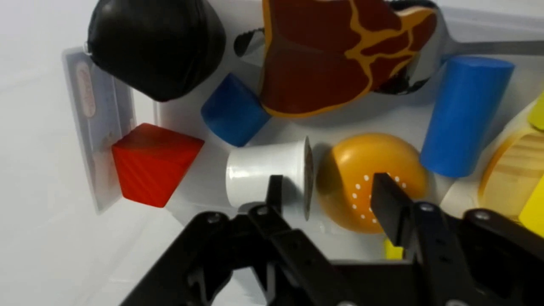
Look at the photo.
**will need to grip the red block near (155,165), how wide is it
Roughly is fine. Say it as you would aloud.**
Forty millimetres.

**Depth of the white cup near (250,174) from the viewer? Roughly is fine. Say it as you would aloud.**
One hundred sixty-nine millimetres.

